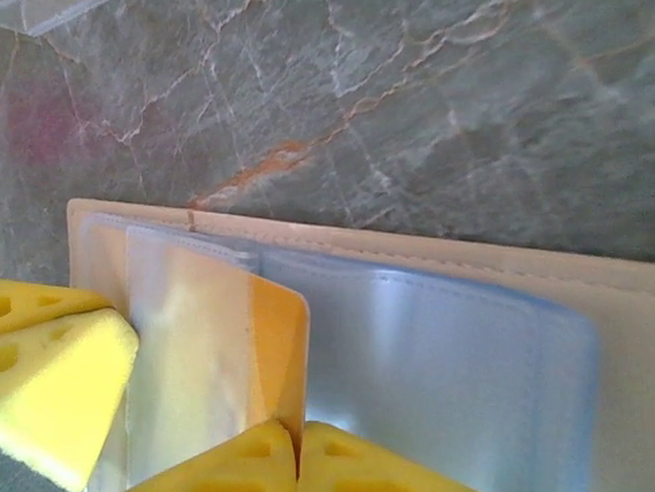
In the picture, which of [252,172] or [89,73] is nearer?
[252,172]

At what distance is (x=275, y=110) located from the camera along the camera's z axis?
4.09 inches

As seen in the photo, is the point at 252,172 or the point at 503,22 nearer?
the point at 503,22

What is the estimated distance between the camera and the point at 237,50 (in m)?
0.108

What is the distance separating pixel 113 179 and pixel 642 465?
136mm

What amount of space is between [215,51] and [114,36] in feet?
0.137

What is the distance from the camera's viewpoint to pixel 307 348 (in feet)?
0.315

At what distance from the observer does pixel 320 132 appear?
98 mm

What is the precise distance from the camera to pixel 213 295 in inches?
4.52

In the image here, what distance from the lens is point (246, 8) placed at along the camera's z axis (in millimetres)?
105

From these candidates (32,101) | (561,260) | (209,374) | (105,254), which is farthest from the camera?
(32,101)

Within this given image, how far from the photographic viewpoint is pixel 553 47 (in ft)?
0.234

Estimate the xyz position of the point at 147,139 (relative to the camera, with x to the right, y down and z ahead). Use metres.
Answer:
(-0.046, -0.027, 0.133)

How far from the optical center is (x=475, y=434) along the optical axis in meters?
0.083

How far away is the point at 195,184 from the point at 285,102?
34 millimetres

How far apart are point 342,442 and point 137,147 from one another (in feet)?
0.310

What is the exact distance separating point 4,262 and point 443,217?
19.8 centimetres

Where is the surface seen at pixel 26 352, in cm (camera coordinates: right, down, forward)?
(-6.6, 2.3, 11.1)

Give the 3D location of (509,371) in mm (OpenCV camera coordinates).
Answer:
(27, 19, 79)

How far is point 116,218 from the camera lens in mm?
143

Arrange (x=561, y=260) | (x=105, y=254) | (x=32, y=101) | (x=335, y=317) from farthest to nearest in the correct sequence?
(x=32, y=101) > (x=105, y=254) > (x=335, y=317) > (x=561, y=260)

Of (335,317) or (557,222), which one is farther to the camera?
(335,317)

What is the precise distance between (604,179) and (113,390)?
111mm
